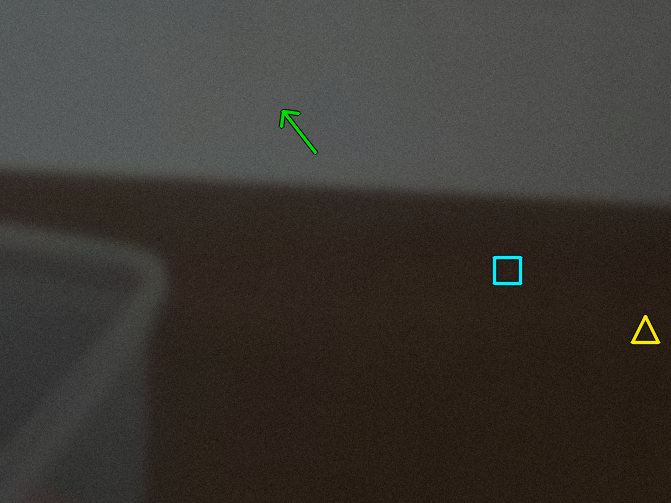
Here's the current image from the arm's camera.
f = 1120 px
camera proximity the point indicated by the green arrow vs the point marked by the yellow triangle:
The point marked by the yellow triangle.
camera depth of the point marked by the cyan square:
21.9 inches.
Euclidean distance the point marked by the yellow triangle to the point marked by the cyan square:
3.0 inches.
